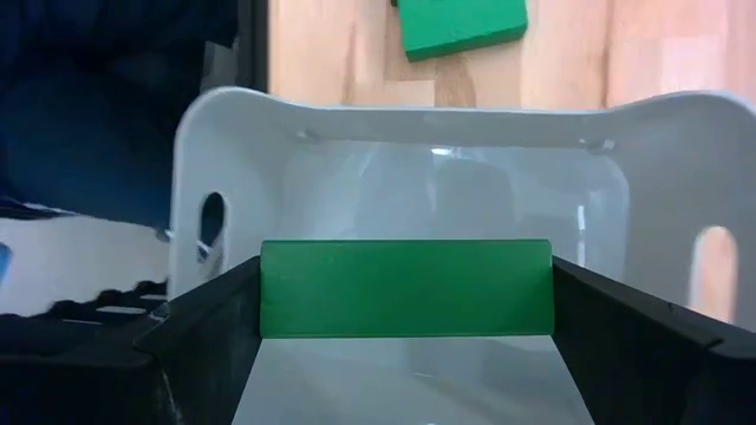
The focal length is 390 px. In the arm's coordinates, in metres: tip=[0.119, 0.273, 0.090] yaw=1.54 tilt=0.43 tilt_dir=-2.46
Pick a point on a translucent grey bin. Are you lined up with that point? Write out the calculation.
Translucent grey bin: pixel (610, 181)
Spot straight below the gripper: (412, 275)
Error right in the image ~ 0.077 m
Error up in the image ~ 0.030 m
Image right, in the arm's axes = (cos(yaw), sin(yaw)) = (cos(1.54), sin(1.54)) = (0.031, 1.000)
Image up, in the arm's axes = (-sin(yaw), cos(yaw)) = (-1.000, 0.031)
Move = error right * image right + error up * image up = 0.077 * (0.031, 1.000) + 0.030 * (-1.000, 0.031) = (-0.028, 0.078) m
New position = tip + move = (0.119, 0.273) + (-0.028, 0.078) = (0.091, 0.351) m
Length of the move = sqrt((-0.028)**2 + 0.078**2) = 0.083 m
Lined up (within 0.02 m)? 0.083 >= 0.02, so no
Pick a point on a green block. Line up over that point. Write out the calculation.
Green block: pixel (347, 288)
Spot straight below the gripper: (412, 275)
Error right in the image ~ -0.013 m
Error up in the image ~ 0.000 m
Image right, in the arm's axes = (cos(yaw), sin(yaw)) = (cos(1.54), sin(1.54)) = (0.031, 1.000)
Image up, in the arm's axes = (-sin(yaw), cos(yaw)) = (-1.000, 0.031)
Move = error right * image right + error up * image up = -0.013 * (0.031, 1.000) + 0.000 * (-1.000, 0.031) = (0.000, -0.013) m
New position = tip + move = (0.119, 0.273) + (0.000, -0.013) = (0.119, 0.260) m
Length of the move = sqrt(0.000**2 + (-0.013)**2) = 0.013 m
Lined up to begin with (within 0.02 m)? 0.013 < 0.02, so yes
